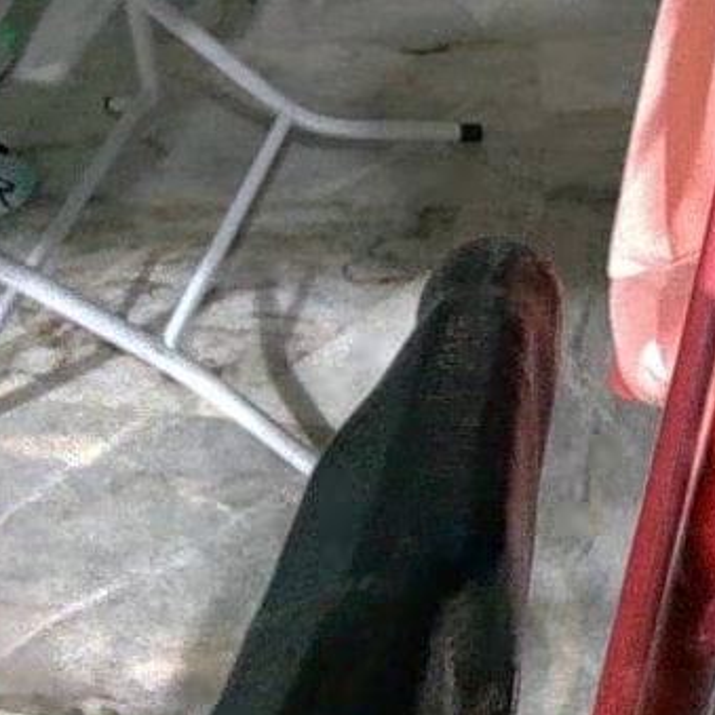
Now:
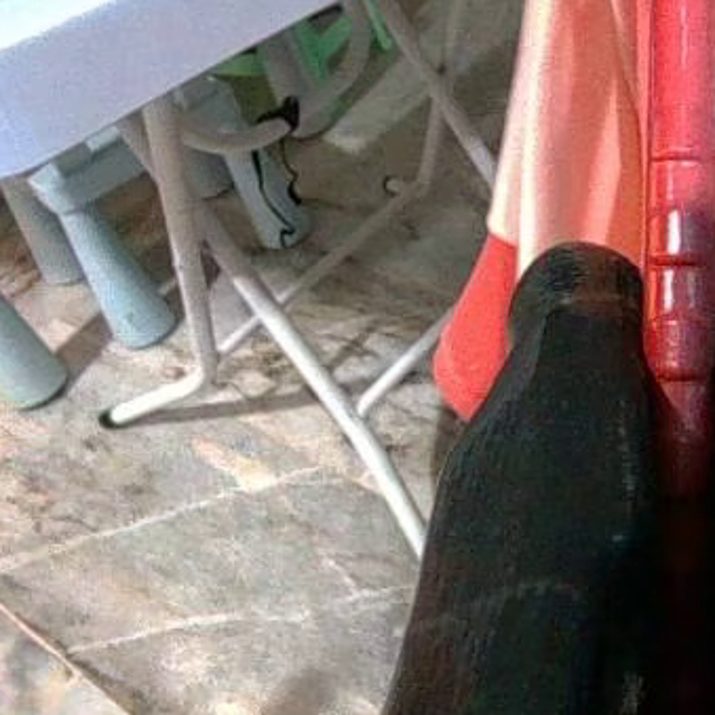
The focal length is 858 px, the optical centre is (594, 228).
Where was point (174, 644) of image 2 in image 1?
[60, 637]
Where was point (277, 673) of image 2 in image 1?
[182, 617]
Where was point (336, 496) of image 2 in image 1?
[179, 436]
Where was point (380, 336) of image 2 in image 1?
[164, 265]
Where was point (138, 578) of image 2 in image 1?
out of view
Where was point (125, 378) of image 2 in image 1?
out of view
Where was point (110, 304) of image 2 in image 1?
out of view
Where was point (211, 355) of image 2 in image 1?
out of view
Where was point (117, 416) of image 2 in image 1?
out of view
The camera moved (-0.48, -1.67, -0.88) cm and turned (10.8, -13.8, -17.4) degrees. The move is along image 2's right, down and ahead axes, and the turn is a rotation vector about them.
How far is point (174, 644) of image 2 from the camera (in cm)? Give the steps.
Same point in image 1: (60, 637)
Lens distortion: small
Corrected for the turn = (60, 637) rotated by (-10.8, 13.8, 17.4) degrees = (166, 635)
Parallax in y = 635 − 644 = -9 px, too small to triangulate
Estimated depth ≈ 89.5 cm
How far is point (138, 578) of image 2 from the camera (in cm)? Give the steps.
Same point in image 1: out of view, so can't triangulate
Estimated depth ≈ 95.3 cm
